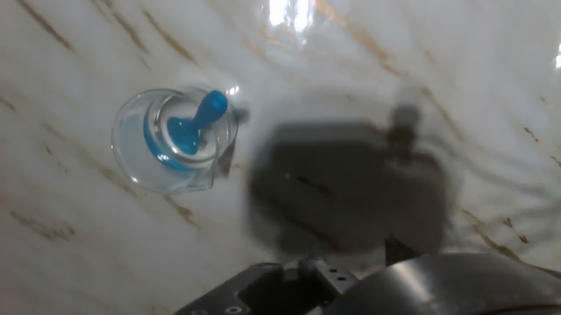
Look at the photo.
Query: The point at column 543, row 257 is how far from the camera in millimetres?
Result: 440 millimetres
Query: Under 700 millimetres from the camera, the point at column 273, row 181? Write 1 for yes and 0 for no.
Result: 1
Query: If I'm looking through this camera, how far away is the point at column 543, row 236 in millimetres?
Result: 434 millimetres
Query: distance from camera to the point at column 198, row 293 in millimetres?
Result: 463 millimetres
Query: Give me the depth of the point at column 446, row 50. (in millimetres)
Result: 391 millimetres
